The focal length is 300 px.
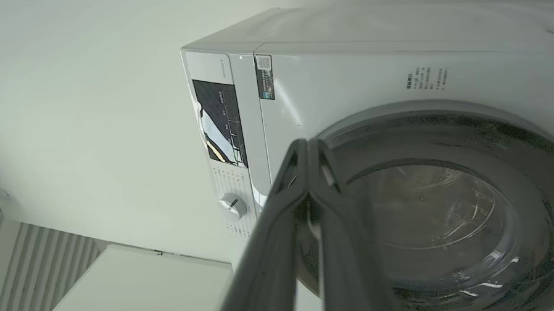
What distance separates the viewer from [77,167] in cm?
159.5

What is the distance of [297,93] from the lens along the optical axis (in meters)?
0.42

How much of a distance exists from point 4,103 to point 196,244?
1.14m

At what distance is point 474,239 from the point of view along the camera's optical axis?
525mm

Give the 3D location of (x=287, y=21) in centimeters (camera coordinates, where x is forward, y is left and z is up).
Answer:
(59.1, -2.0, 26.9)

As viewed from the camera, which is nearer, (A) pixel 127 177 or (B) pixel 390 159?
(B) pixel 390 159

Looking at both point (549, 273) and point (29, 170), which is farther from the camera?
point (29, 170)

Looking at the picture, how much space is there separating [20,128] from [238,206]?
152.4cm

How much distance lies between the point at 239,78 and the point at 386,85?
0.21 m

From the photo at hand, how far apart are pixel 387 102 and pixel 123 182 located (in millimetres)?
1495

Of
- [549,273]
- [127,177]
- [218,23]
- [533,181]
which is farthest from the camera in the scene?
[127,177]

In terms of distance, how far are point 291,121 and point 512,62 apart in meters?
0.29

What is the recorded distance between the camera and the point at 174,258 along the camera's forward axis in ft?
5.71

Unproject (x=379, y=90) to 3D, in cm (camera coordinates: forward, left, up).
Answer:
(38.4, -13.4, 8.6)

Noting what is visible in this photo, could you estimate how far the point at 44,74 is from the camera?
1296mm

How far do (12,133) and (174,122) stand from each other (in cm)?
95.4

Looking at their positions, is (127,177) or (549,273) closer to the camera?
(549,273)

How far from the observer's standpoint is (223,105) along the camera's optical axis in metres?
0.48

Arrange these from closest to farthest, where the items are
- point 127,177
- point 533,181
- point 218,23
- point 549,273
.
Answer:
point 533,181, point 549,273, point 218,23, point 127,177

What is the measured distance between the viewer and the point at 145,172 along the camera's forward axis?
4.880 ft

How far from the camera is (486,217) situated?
495 millimetres

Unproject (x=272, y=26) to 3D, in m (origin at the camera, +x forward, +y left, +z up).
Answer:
(0.551, 0.010, 0.241)

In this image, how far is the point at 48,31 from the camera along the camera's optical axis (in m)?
1.17
